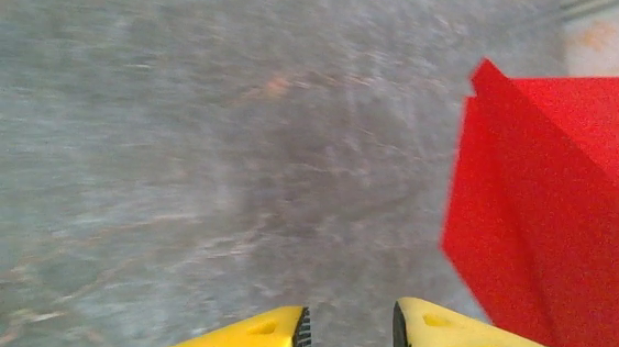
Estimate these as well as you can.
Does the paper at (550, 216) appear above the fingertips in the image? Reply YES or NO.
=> YES
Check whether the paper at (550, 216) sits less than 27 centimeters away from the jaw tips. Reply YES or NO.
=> YES
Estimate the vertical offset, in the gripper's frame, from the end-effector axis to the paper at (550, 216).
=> down 4.1 centimeters
